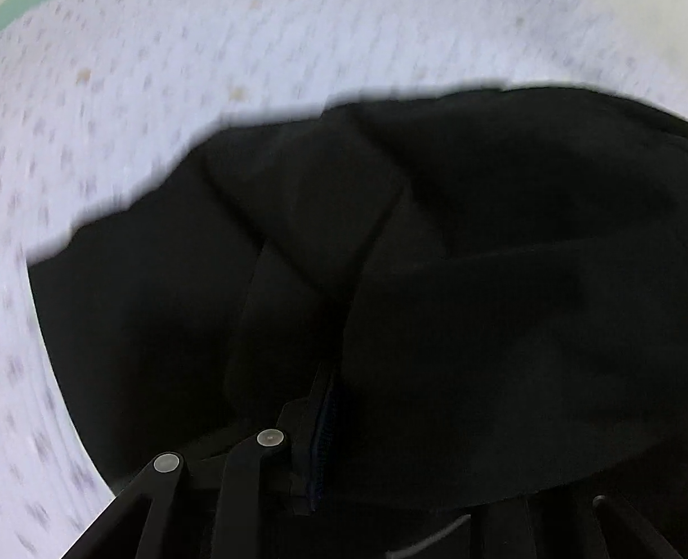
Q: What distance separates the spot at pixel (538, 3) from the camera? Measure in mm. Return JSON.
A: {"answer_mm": 475}
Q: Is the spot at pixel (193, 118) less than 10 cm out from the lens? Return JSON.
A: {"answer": false}
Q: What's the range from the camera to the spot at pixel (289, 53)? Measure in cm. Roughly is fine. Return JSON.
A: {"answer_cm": 32}
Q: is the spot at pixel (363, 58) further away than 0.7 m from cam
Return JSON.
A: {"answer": false}
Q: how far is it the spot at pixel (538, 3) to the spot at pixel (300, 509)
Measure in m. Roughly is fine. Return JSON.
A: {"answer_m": 0.87}
